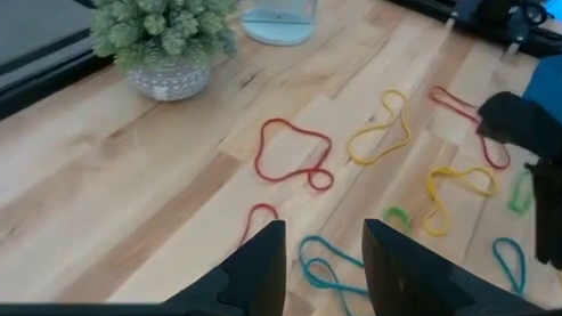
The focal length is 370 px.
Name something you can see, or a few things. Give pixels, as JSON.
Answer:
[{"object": "blue band", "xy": [325, 277]}]

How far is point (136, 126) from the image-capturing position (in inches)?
15.48

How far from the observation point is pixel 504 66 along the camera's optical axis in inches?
21.82

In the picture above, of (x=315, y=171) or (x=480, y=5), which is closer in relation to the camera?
(x=315, y=171)

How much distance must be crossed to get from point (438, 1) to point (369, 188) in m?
0.464

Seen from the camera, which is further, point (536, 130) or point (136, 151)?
point (136, 151)

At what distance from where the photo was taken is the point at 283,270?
3.54 inches

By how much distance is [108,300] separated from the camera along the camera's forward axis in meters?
0.270

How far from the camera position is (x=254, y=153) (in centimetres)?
38.3

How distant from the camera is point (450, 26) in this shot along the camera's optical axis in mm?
619

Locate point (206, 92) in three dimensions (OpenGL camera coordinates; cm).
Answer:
(-8.7, 7.6, -44.1)

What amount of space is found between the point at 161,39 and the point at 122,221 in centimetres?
16.6

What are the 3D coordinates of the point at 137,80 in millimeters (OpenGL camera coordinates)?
(-151, 81, -396)

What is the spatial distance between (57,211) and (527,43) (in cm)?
68.5

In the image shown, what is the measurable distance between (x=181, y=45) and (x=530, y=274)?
0.374 m

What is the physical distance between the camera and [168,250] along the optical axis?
30.1 cm

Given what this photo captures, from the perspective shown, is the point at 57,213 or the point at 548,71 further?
the point at 548,71

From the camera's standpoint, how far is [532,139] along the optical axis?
249 millimetres
